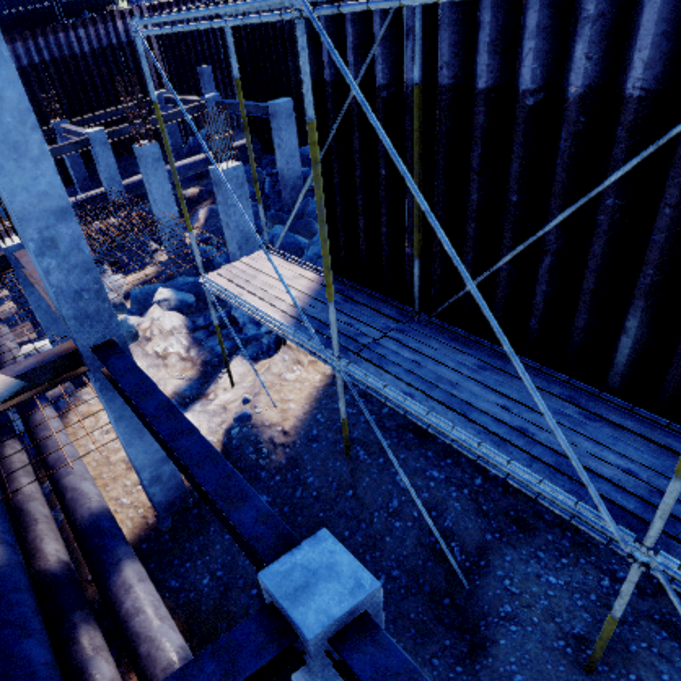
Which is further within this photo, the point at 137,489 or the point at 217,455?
the point at 137,489

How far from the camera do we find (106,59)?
89.3ft

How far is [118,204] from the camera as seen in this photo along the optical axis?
784 inches

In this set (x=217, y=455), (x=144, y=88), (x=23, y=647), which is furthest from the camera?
(x=144, y=88)

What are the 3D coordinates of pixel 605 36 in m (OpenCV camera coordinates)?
(2.13, -2.45, 4.99)

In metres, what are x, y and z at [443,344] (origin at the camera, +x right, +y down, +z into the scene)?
(1.33, 0.11, 7.25)

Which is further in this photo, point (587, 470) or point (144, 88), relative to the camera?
point (144, 88)

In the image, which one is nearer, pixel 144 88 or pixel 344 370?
pixel 344 370

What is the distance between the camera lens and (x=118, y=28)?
27122 mm

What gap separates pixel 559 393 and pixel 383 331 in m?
2.45

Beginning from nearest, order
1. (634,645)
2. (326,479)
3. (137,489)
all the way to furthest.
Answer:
(634,645) → (326,479) → (137,489)

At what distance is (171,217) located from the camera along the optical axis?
53.5 feet

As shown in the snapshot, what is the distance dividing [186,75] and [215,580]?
112 ft

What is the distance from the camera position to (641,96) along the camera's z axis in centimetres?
489

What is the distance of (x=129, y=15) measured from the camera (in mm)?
27508

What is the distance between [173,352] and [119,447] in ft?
12.2

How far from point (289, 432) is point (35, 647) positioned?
4934 millimetres

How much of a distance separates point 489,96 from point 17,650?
7843mm

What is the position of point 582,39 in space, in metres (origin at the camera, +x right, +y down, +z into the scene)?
(1.98, -2.46, 5.05)

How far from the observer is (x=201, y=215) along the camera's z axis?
924 inches

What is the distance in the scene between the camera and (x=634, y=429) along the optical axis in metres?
5.62

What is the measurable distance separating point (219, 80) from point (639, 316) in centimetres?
3586

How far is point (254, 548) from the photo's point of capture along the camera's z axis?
12.3ft
